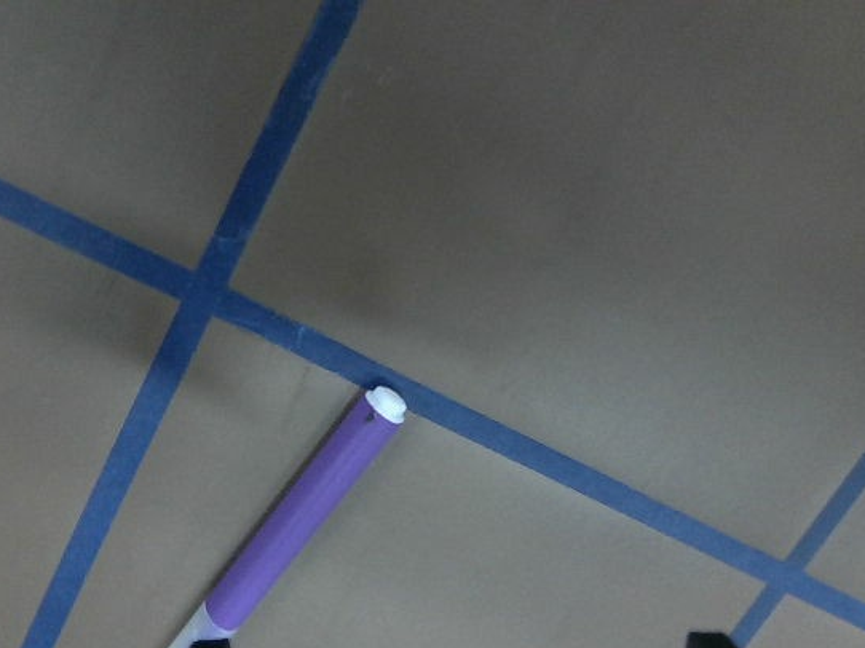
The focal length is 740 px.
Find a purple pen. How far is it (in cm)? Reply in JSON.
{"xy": [372, 418], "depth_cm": 23.1}
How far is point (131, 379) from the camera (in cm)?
23.3
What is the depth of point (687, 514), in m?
0.268
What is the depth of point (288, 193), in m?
0.221
